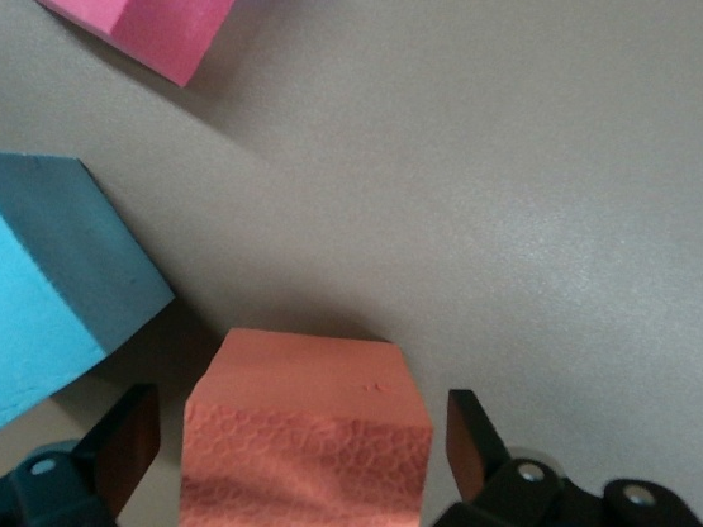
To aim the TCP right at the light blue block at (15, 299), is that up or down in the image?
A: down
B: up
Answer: B
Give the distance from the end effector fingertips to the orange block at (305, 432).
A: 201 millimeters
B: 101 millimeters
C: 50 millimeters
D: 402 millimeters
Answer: C
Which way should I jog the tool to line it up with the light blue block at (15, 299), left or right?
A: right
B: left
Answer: B
